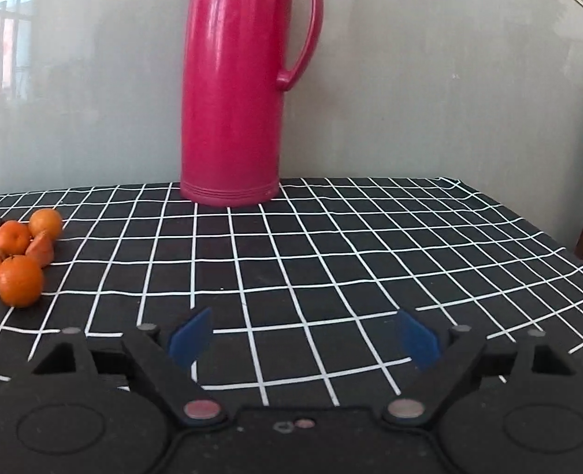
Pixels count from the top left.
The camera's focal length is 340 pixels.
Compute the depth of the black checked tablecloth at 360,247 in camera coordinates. 34.8 cm
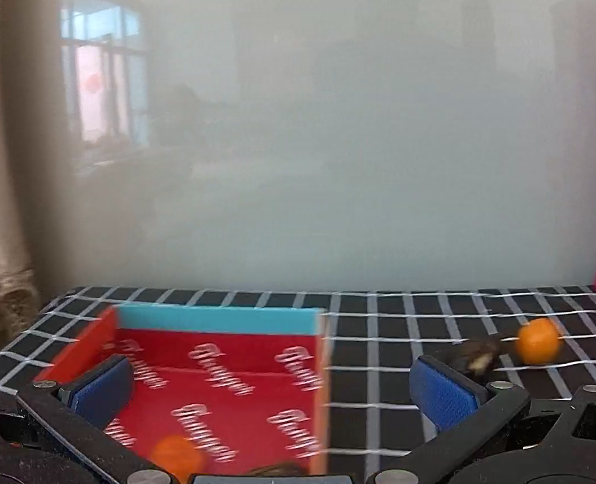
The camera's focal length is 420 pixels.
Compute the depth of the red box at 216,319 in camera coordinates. 31.0 cm
